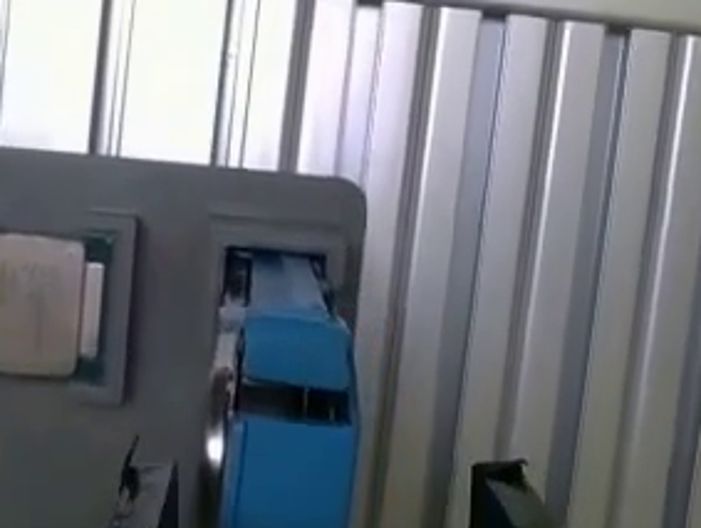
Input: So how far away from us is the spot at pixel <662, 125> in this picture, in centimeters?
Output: approx. 32.6 cm
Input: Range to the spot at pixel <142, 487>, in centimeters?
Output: approx. 14.3 cm
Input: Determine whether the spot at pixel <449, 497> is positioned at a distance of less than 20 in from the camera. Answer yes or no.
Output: yes
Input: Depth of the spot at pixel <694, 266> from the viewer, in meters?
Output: approx. 0.331 m
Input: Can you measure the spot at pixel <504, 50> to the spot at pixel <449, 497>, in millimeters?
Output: approx. 145 mm
